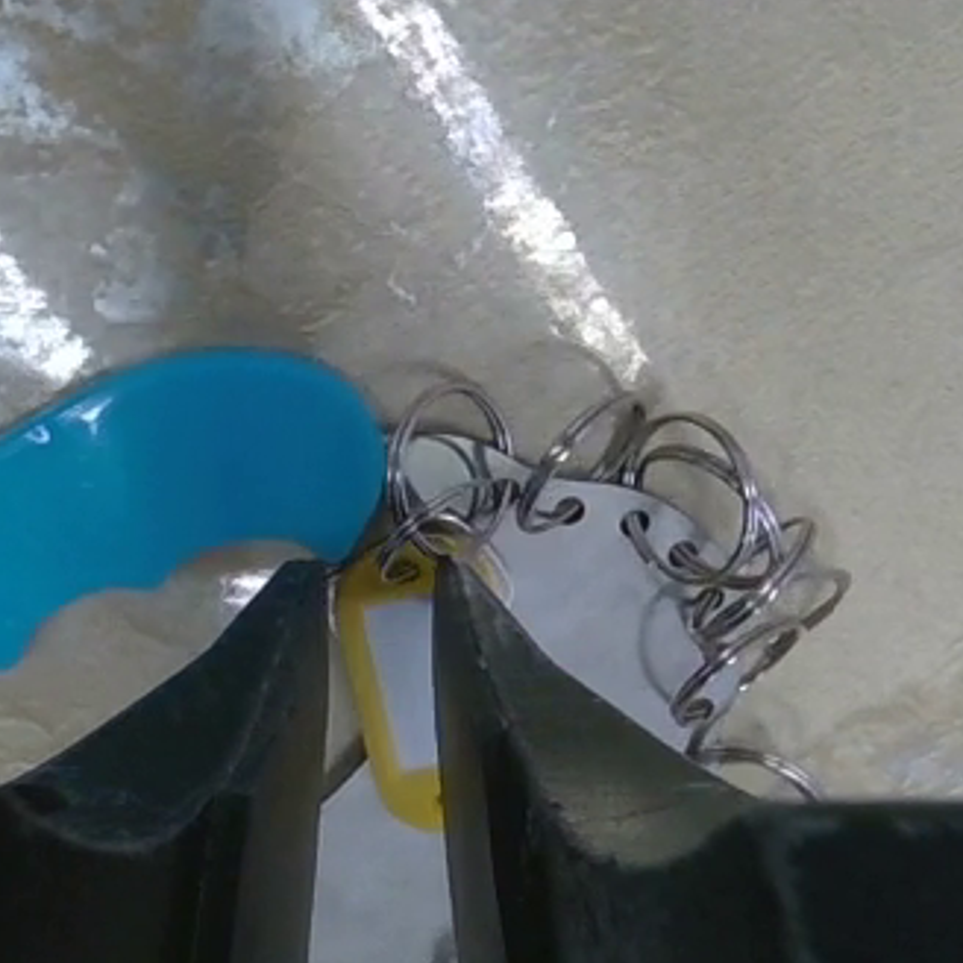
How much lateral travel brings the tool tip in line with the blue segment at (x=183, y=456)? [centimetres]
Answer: Left: 2.5 centimetres.
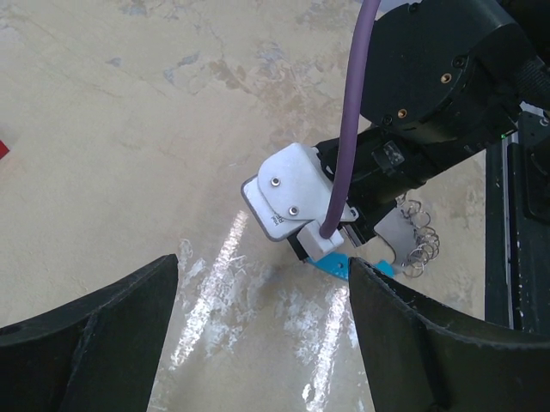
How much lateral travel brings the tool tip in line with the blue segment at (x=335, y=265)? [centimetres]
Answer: Right: 6.7 centimetres.
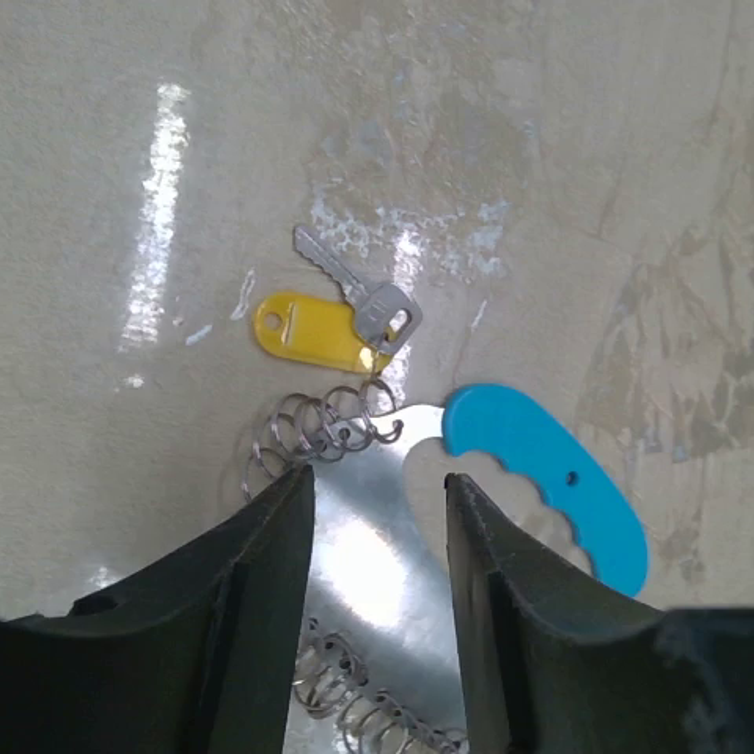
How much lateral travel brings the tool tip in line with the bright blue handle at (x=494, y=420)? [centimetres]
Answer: Right: 3.9 centimetres.
